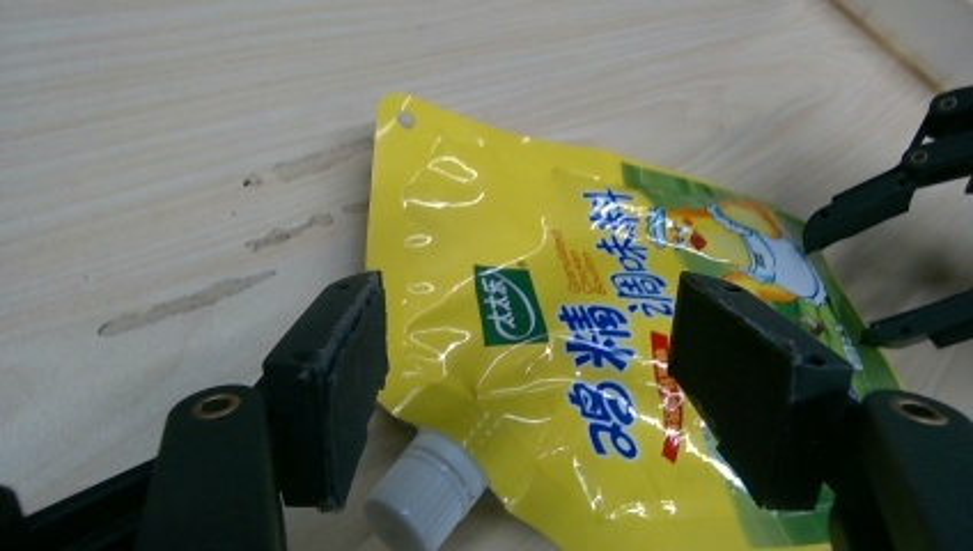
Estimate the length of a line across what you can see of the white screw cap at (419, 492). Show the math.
Physical span ≈ 2.1 cm
Endpoints: (390, 468), (456, 522)
Span in the image = √((456 − 390)² + (522 − 468)²) = 85 px
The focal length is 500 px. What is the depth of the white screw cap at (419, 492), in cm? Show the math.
Depth = focal length × physical span ÷ span in the image = 500 × 2.1 ÷ 85 = 12.4 cm
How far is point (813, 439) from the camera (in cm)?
7.0
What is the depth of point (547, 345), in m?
0.147
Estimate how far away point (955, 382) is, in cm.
22.3
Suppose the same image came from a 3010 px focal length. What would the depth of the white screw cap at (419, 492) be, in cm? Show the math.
Depth = focal length × physical span ÷ span in the image = 3010 × 2.1 ÷ 85 = 74.4 cm
